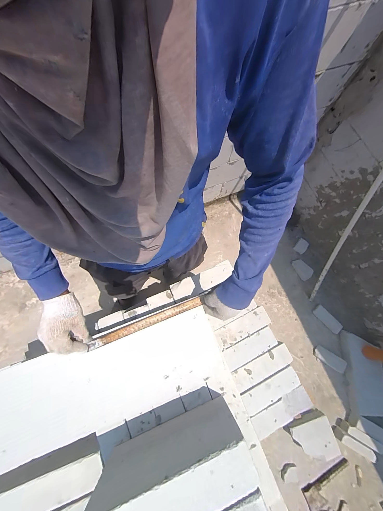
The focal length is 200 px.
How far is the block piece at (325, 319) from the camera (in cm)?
136.6
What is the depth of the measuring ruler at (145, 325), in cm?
51.1
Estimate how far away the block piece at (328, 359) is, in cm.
127.7
